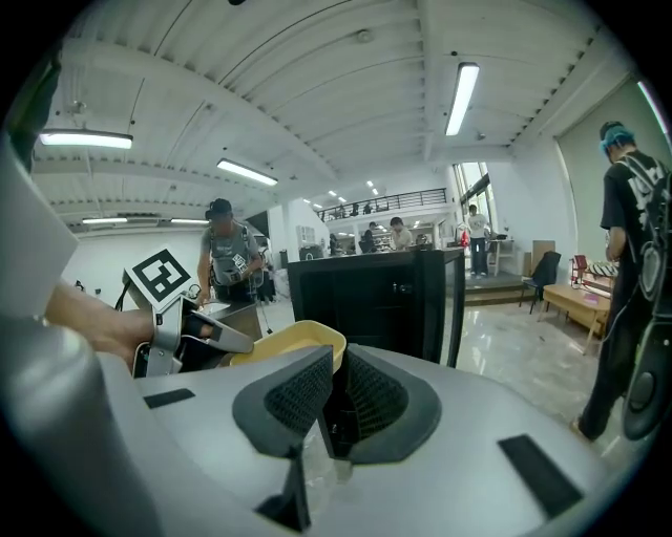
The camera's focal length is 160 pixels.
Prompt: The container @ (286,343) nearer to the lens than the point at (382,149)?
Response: yep

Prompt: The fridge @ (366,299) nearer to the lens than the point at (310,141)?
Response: yep

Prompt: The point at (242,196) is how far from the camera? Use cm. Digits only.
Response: 345.7

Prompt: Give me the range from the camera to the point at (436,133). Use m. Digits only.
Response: 1.736

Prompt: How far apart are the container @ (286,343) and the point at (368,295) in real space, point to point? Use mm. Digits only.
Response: 289

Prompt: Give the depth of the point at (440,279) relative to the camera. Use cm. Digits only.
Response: 31.1

